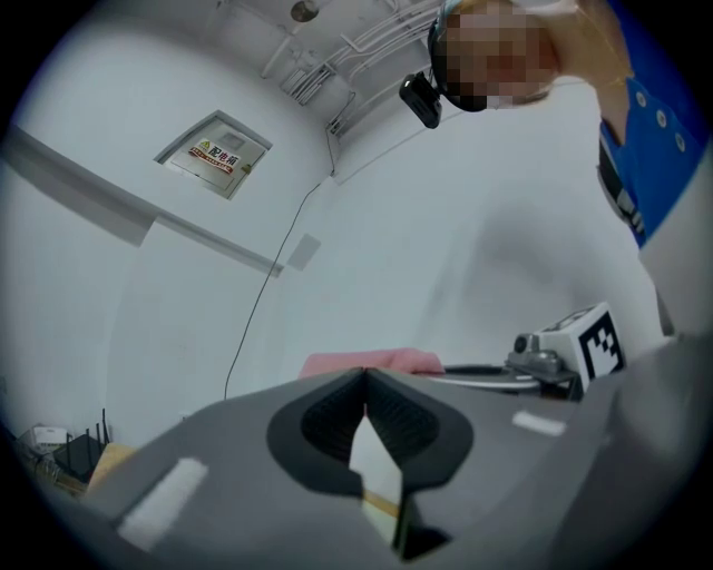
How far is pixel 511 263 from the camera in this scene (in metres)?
0.284

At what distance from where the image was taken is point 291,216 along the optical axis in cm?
90.2

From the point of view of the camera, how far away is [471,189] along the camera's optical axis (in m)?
0.400

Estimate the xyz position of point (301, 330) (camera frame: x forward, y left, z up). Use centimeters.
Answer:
(69.9, 25.2, -20.2)

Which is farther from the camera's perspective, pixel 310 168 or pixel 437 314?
pixel 310 168

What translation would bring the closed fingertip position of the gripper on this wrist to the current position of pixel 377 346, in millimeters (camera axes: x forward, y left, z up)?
(321, -40, -114)

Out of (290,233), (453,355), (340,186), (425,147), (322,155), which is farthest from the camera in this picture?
(322,155)

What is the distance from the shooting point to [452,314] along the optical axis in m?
0.336

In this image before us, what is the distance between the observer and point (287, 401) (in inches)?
2.19

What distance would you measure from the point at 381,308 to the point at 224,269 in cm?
71.5

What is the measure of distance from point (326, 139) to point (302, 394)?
1.854 m

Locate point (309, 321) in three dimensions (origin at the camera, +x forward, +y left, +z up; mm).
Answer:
(684, 211, -157)

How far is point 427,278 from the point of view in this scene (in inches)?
16.09

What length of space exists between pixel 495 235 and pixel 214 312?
100.9 centimetres

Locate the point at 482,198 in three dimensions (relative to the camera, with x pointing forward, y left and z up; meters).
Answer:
(0.370, -0.338, 0.234)

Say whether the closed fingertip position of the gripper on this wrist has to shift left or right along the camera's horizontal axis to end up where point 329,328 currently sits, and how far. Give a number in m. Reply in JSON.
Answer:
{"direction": "left", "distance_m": 0.115}

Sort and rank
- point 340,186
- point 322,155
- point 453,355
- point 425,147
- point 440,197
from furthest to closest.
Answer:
1. point 322,155
2. point 340,186
3. point 425,147
4. point 440,197
5. point 453,355

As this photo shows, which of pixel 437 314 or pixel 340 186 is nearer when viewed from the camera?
pixel 437 314

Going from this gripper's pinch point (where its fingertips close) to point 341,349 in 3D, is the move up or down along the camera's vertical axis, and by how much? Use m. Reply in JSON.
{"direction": "down", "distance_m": 0.154}

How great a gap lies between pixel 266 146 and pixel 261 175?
309mm

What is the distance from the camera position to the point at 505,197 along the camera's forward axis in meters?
0.326

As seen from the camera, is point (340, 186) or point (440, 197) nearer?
point (440, 197)

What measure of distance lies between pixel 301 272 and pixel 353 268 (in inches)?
16.06

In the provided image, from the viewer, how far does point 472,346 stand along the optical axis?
0.932 ft

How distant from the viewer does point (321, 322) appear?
2.057 ft

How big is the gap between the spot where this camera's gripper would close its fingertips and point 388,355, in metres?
0.052

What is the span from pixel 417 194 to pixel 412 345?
504mm
